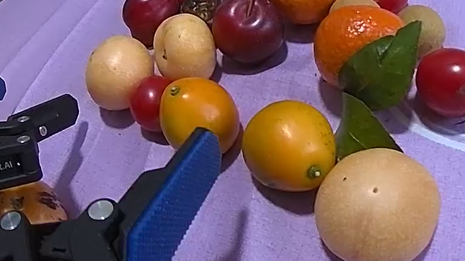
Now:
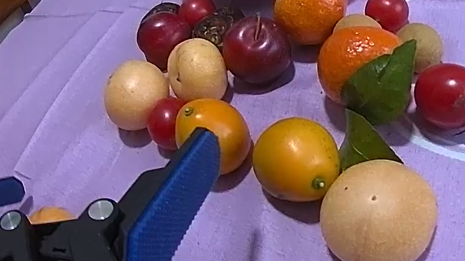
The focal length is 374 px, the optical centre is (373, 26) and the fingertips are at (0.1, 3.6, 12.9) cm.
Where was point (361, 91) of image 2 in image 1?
[361, 74]
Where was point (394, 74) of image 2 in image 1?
[397, 56]
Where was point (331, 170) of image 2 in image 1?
[327, 158]
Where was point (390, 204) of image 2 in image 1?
[392, 197]
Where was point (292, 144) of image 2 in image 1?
[286, 129]
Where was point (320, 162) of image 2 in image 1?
[315, 150]
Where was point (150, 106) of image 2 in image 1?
[134, 84]
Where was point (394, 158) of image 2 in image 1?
[393, 146]
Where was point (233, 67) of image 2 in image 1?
[222, 45]
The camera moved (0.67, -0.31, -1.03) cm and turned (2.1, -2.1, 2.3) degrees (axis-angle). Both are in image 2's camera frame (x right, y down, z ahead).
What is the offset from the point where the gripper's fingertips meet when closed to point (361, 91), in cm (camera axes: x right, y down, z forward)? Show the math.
Match in image 1: (361, 74)
Lens distortion: small
Corrected for the turn = (361, 74) rotated by (-2.1, 2.1, -2.3) degrees = (377, 88)
Shift in x = 377 - 361 = 16 px
Pixels from centre = 377 - 373 = 4 px
Depth = (focal length · move right - pixels from centre · move ahead) / shift = (374 · 0.67 - 4 · (-1.03)) / 16 = (250.58 - (-4.12)) / 16 = 254.7 / 16 = 15.9 cm
Right of the camera = (x - centre x) · depth / focal length = (361 - 373) · 15.9 / 374 = -0.5 cm
Down from the camera = (y - centre y) · depth / focal length = (91 - 26) · 15.9 / 374 = 2.8 cm
From the fingertips = (right, down, depth) - fingertips = (-0.5, 2.8, 15.9) - (0.1, 3.6, 12.9) = (-0.6, -0.8, 3.0) cm
Would closing now pinch that exact spot? no
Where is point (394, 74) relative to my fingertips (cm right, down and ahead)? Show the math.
Match in image 1: (397, 56)
Lens distortion: small
Corrected for the turn = (397, 56) rotated by (-2.1, 2.1, -2.3) degrees = (412, 69)
Shift in x = 412 - 394 = 18 px
Pixels from centre = 412 - 373 = 39 px
Depth = (focal length · move right - pixels from centre · move ahead) / shift = (374 · 0.67 - 39 · (-1.03)) / 18 = (250.58 - (-40.17)) / 18 = 290.75 / 18 = 16.2 cm
Right of the camera = (x - centre x) · depth / focal length = (394 - 373) · 16.2 / 374 = 0.9 cm
Down from the camera = (y - centre y) · depth / focal length = (74 - 26) · 16.2 / 374 = 2.1 cm
From the fingertips = (right, down, depth) - fingertips = (0.9, 2.1, 16.2) - (0.1, 3.6, 12.9) = (0.8, -1.5, 3.3) cm
Would closing now pinch that exact spot? no
